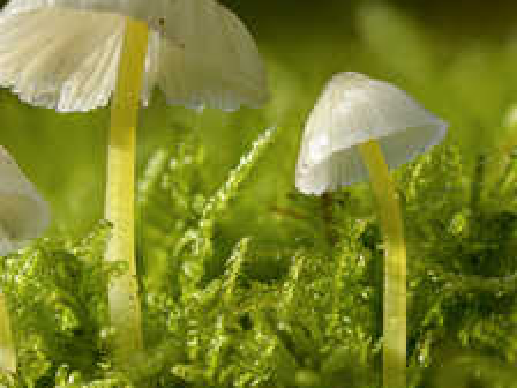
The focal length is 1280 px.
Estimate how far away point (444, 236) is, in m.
0.108
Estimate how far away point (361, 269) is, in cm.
10.6
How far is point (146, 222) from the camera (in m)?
0.128
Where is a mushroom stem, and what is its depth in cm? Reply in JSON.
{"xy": [125, 188], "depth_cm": 10.2}
